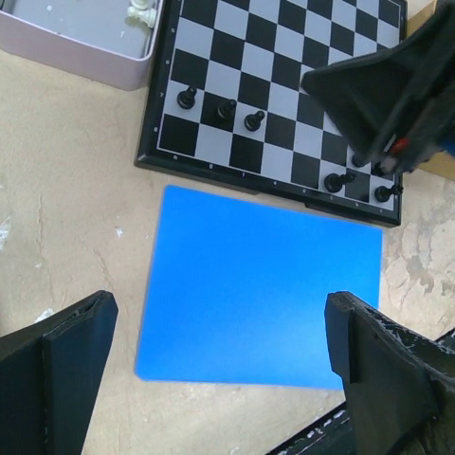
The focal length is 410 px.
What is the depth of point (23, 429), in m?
0.085
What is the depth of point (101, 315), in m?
0.130
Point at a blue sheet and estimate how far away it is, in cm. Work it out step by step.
Pixel: (253, 260)
Opposite edges: (247, 383), (277, 209)
Size in pixels = sqrt((277 - 247)**2 + (383 - 209)**2) = 177 px
Physical size ~ 15.8 cm
Depth = focal length * physical size / size in pixels = 410 * 15.8 / 177 = 36.6 cm
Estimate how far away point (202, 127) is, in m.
0.354
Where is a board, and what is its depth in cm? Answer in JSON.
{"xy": [239, 49], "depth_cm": 38.1}
